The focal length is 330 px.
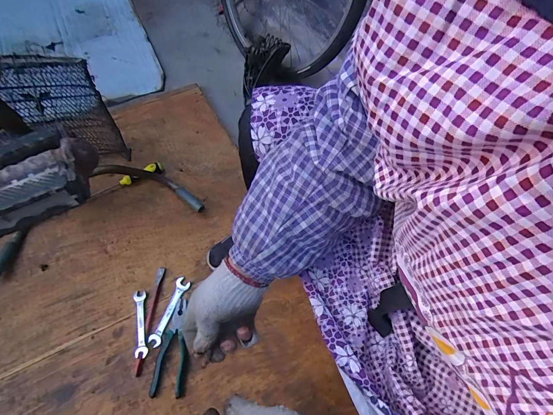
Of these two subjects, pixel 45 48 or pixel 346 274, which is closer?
pixel 346 274

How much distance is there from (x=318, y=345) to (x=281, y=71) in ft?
2.701

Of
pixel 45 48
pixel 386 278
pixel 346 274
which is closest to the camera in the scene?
pixel 386 278

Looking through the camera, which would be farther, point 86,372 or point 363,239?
point 86,372

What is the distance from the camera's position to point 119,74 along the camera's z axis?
3.782ft

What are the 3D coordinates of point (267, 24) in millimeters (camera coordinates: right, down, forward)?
(-32, -687, 1236)

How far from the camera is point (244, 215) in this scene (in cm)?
38.8

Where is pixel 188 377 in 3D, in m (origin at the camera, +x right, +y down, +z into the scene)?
(-0.190, 0.366, 0.709)

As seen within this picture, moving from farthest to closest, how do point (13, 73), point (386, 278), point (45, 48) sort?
point (45, 48) → point (13, 73) → point (386, 278)

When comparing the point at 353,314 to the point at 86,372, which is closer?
the point at 353,314

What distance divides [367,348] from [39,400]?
2.268ft

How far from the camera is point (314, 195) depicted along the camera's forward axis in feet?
1.110

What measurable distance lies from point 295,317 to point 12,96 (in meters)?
0.756

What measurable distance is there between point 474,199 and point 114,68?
1.298 metres

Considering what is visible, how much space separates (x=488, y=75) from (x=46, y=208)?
0.776 ft

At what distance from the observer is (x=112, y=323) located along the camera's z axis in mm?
751

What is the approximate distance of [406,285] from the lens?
25.7 cm

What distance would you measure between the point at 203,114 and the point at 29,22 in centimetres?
74.9

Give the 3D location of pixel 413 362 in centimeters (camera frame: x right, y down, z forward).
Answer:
(14.9, 16.8, 35.7)

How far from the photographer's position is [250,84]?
3.628 feet

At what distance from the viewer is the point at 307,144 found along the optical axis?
340 millimetres

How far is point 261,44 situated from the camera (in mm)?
1051

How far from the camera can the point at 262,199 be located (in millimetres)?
379
